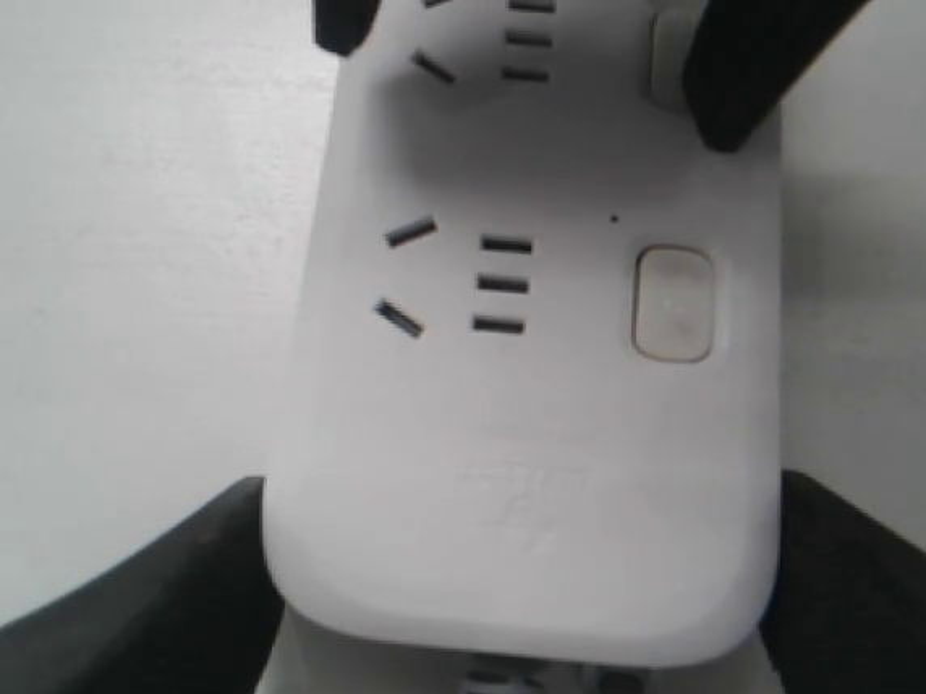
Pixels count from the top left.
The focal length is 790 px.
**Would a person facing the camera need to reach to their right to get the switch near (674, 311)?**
No

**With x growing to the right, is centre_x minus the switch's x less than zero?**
Yes

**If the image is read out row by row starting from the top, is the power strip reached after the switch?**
Yes

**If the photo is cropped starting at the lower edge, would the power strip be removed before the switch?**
Yes

